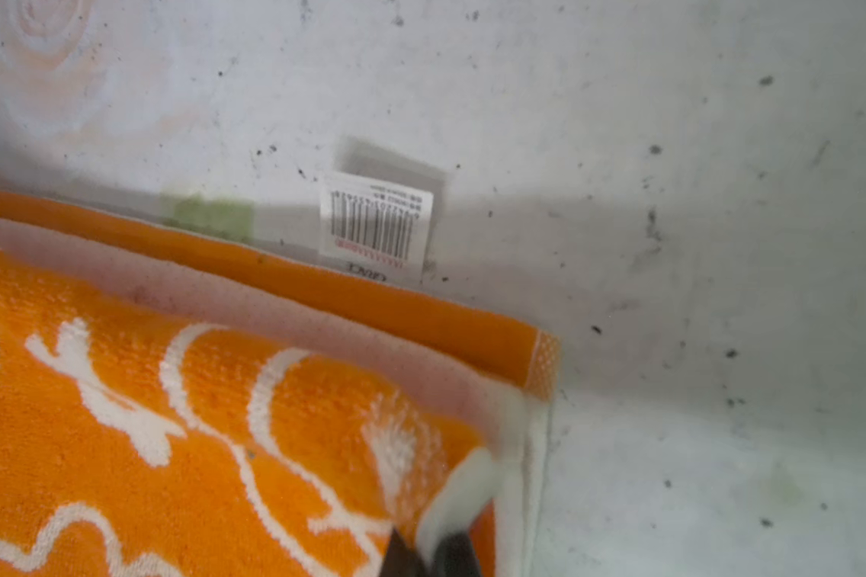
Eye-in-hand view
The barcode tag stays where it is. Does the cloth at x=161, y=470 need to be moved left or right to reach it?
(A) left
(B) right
B
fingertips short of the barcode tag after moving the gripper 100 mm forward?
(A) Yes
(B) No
B
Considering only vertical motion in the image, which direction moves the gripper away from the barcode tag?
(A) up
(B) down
B
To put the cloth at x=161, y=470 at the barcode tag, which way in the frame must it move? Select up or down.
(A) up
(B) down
A
